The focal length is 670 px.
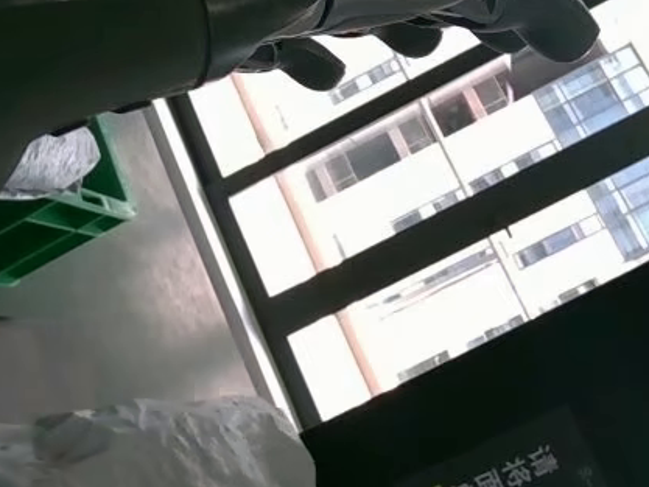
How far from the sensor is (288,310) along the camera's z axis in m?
2.123

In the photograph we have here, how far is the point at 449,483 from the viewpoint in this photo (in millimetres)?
337

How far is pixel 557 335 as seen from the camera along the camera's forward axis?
330 millimetres

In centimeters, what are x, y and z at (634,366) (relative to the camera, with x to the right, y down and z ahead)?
(15.2, 6.1, 31.5)

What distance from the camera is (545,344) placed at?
1.088ft

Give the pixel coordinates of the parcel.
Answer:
(167, 478)

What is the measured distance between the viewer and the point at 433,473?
340 millimetres

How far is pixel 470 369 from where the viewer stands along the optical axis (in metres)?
0.342

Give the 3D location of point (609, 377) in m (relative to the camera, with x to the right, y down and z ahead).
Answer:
(0.141, 0.066, 0.319)

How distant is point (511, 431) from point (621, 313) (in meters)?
0.081

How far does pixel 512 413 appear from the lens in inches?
13.07

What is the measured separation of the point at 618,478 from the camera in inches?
12.24
